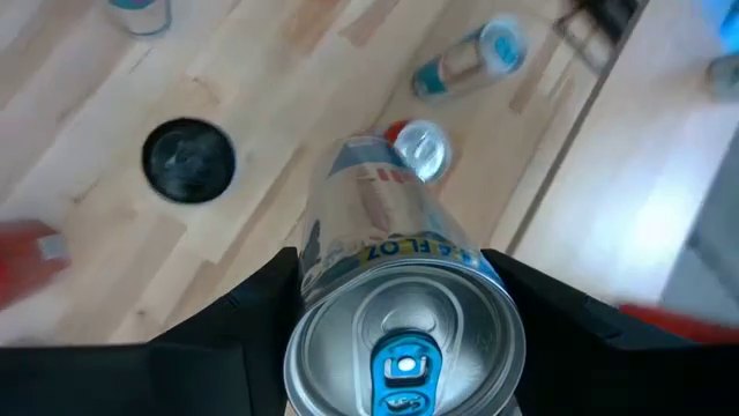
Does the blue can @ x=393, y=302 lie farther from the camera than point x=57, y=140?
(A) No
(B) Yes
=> A
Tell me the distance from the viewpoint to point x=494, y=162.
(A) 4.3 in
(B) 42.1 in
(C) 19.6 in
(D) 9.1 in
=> C
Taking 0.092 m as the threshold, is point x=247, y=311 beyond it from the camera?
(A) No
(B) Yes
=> A
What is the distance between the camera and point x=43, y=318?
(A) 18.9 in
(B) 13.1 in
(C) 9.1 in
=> B
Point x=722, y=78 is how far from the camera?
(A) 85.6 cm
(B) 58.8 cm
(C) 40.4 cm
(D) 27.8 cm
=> C
